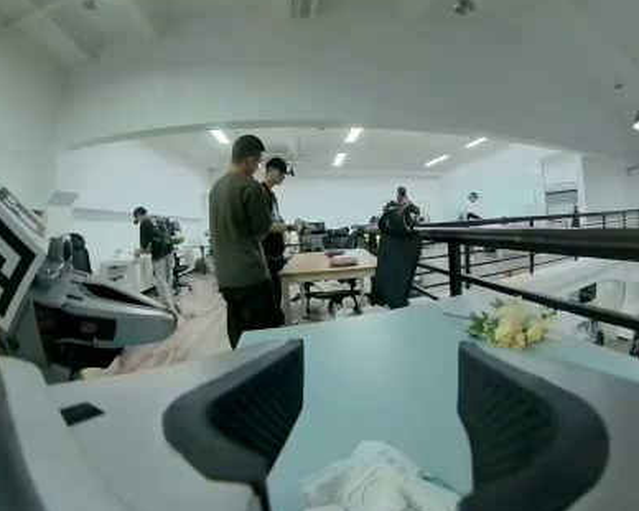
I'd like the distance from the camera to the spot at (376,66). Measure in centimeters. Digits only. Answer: 221.1
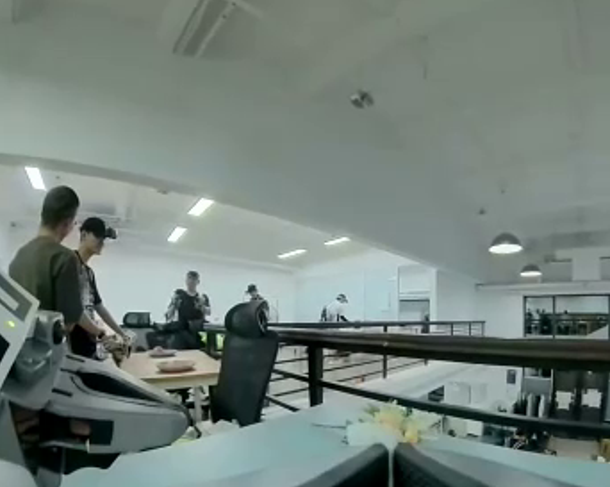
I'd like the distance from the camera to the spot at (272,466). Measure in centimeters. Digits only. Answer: 45.2
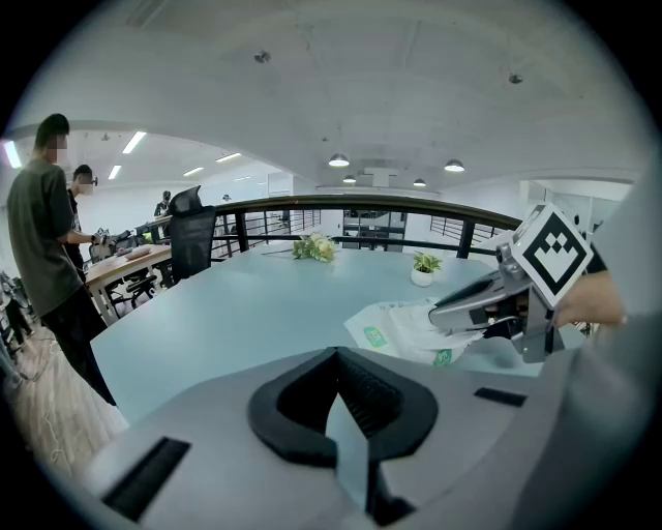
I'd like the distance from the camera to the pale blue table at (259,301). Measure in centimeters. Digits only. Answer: 31.5
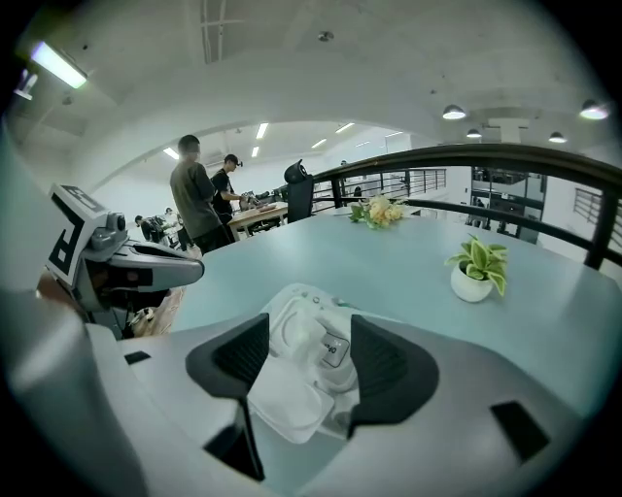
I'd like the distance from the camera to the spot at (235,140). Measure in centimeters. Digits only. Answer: 386.0
